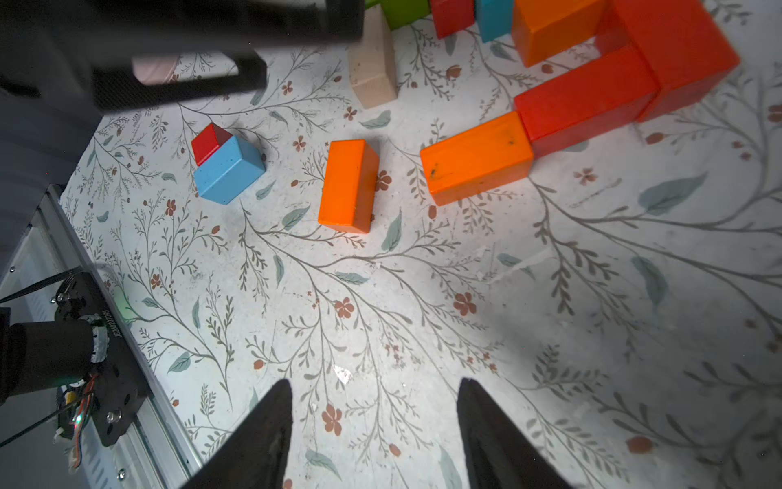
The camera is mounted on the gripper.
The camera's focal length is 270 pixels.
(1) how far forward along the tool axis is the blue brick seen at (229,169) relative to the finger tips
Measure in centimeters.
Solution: Roughly 17.8 cm
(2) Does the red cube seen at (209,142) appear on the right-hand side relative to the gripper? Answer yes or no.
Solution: No
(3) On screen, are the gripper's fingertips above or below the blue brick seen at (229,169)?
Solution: Below
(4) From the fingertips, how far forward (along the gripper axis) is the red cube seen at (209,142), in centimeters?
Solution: Roughly 20.2 cm
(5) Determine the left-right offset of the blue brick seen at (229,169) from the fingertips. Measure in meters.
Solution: Left: 0.133 m
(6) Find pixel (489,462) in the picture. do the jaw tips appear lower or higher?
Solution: Higher
